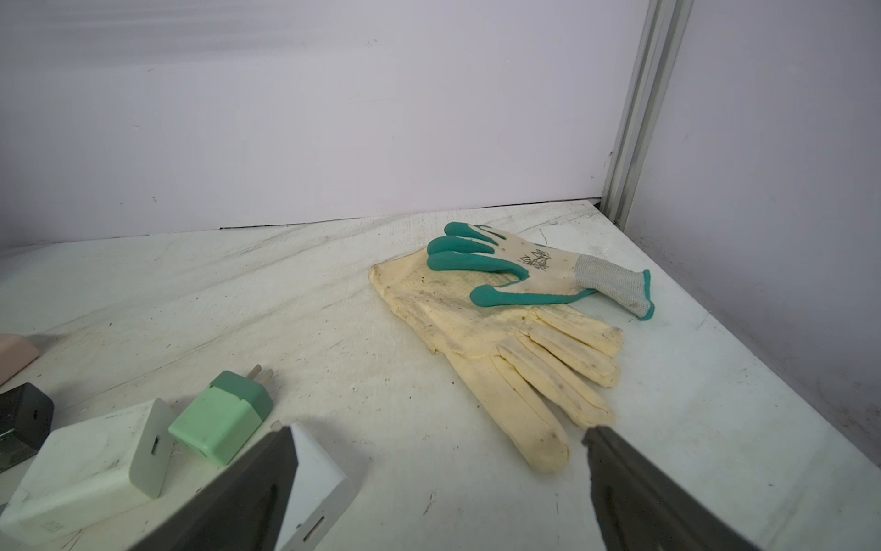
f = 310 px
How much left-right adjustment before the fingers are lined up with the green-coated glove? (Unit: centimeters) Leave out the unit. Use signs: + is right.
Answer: 12.7
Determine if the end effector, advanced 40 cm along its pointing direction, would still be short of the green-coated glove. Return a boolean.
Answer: False
